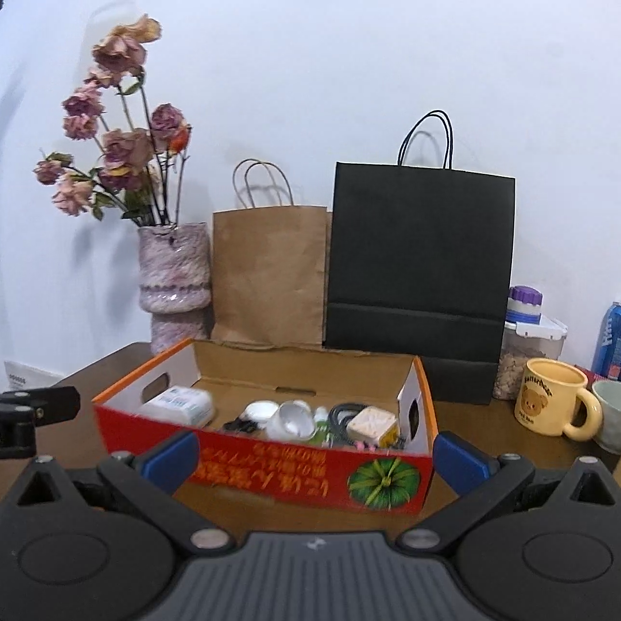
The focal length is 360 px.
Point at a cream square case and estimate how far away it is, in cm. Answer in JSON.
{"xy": [372, 419], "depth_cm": 37.5}
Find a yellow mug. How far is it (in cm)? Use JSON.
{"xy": [553, 398], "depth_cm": 38.7}
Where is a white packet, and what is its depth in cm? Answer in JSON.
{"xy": [181, 404], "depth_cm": 37.4}
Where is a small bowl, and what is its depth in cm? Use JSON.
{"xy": [618, 415], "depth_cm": 32.2}
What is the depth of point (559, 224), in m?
0.488
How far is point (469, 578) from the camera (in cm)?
4.4
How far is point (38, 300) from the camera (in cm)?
80.6
